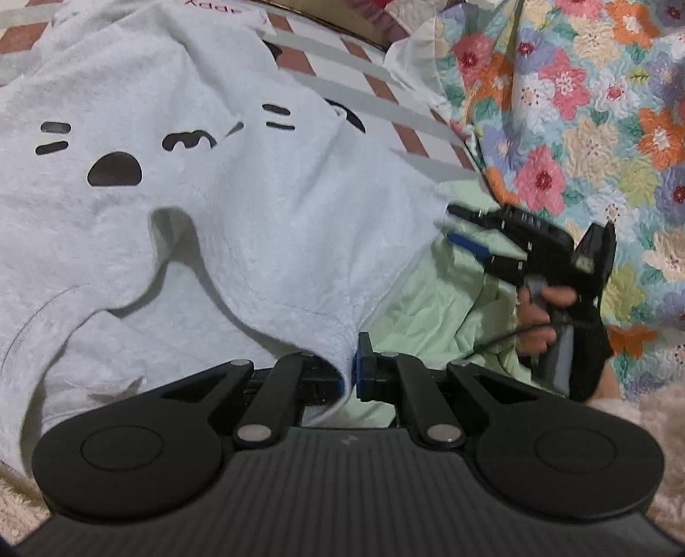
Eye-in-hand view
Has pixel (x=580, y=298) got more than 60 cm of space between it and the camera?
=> No.
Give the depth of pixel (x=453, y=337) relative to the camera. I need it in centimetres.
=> It's about 35.8 cm away.
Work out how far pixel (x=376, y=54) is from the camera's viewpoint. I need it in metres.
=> Approximately 0.630 m.
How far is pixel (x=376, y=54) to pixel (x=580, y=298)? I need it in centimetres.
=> About 67.4 cm.
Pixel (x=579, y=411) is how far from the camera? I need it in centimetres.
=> The camera is 5.9 cm from pixel (x=579, y=411).
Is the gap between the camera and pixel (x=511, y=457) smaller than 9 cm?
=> Yes.
